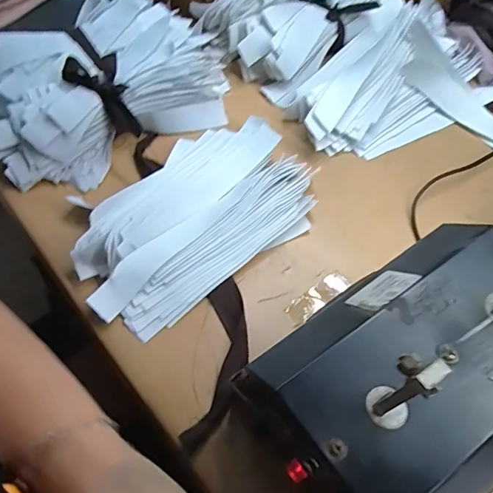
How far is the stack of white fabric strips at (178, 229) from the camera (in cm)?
45.3
